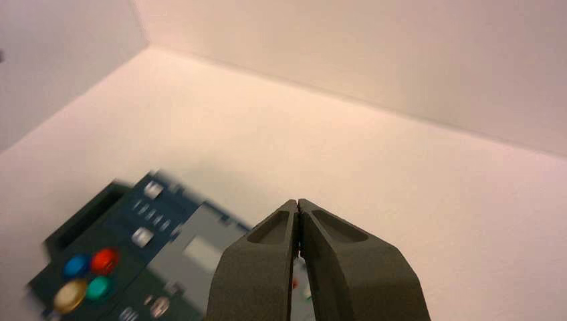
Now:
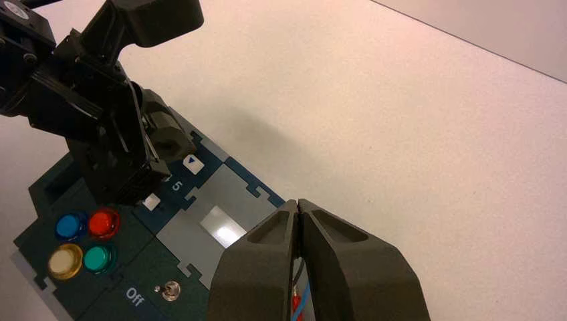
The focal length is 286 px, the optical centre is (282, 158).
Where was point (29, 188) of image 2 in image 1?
[44, 241]
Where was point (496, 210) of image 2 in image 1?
[427, 224]
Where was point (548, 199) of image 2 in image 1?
[464, 210]
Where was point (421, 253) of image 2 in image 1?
hidden
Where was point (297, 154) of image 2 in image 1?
[264, 201]
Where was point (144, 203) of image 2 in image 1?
[139, 240]
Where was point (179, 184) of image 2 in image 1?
[167, 224]
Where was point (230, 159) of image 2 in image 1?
[207, 200]
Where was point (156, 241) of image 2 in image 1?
[147, 269]
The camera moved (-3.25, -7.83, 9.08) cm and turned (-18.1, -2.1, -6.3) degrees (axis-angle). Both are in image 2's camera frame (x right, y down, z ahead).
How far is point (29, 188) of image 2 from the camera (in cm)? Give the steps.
Match in image 1: (44, 241)
Lens distortion: small
Corrected for the turn = (44, 241) rotated by (18.1, 2.1, 6.3) degrees = (65, 123)
Shift in y = 123 - 188 = -65 px
Pixels from centre = 123 - 158 = -35 px
Depth = (focal length * move down - pixels from centre * move ahead) / shift = (286 * (-7.83) - (-35) * 9.08) / (-65) = (-2239.38 - (-317.8)) / (-65) = -1921.58 / (-65) = 29.6 cm
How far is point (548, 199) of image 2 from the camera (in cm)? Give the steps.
Match in image 1: (464, 210)
Lens distortion: small
Corrected for the turn = (464, 210) rotated by (18.1, 2.1, 6.3) degrees = (474, 140)
Shift in x = 474 - 548 = -74 px
Pixels from centre = 474 - 282 = 192 px
Depth = (focal length * move right - pixels from centre * move ahead) / shift = (286 * (-3.25) - 192 * 9.08) / (-74) = (-929.5 - 1743.36) / (-74) = -2672.86 / (-74) = 36.1 cm
